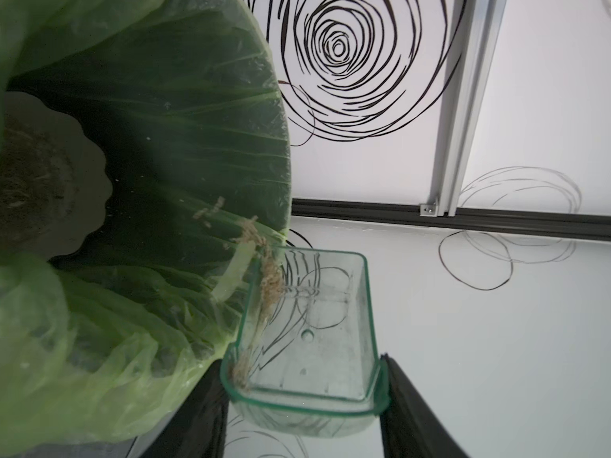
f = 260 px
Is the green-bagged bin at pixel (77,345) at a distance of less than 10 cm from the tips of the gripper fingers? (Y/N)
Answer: Y
